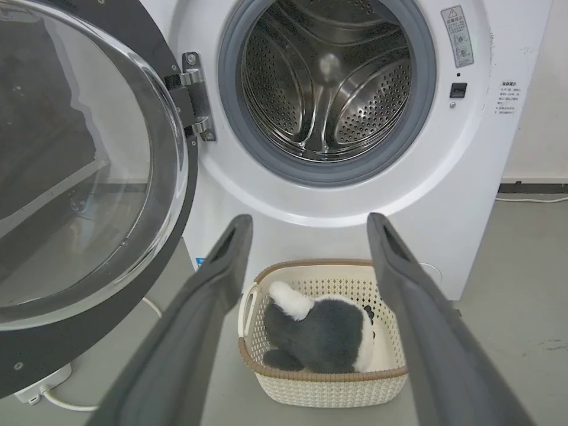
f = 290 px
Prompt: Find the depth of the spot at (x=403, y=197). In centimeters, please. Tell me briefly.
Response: The camera sees the spot at (x=403, y=197) at a depth of 51.0 cm.

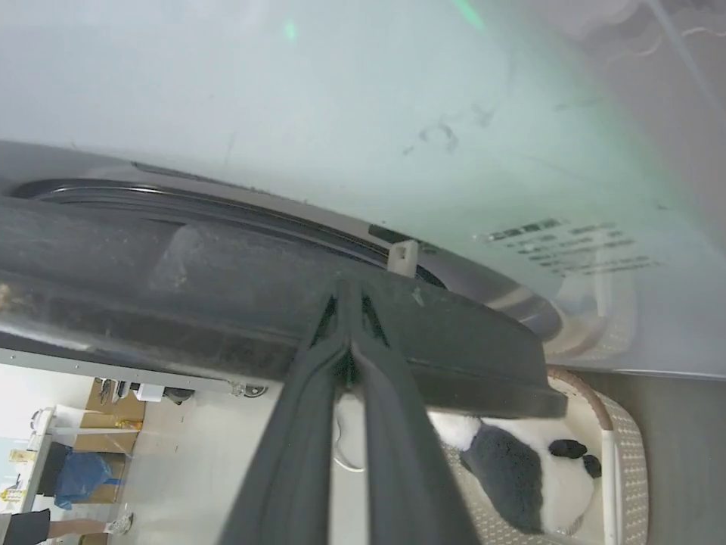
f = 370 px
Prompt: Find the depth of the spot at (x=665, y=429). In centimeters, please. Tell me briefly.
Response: The camera sees the spot at (x=665, y=429) at a depth of 44.9 cm.

